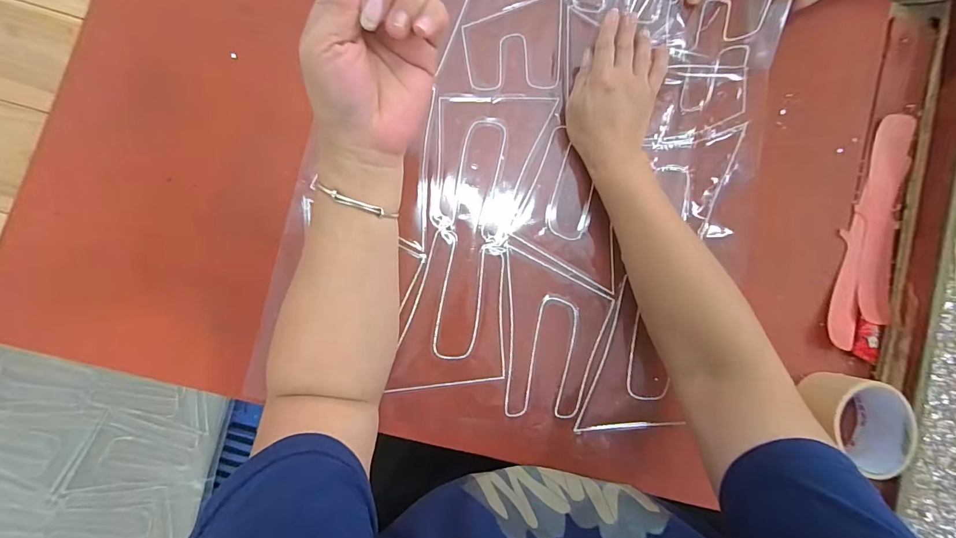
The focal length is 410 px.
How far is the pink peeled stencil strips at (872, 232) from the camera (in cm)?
44.3
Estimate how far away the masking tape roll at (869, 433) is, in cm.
40.0
